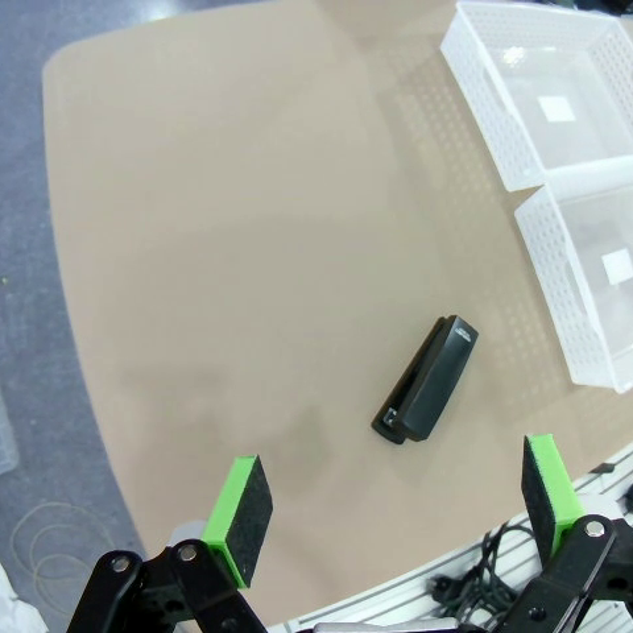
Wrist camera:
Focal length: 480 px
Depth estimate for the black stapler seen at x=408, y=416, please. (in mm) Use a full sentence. The camera is separated from the black stapler seen at x=408, y=416 by 364 mm.
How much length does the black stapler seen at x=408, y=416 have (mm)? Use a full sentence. End to end, the black stapler seen at x=408, y=416 spans about 118 mm.
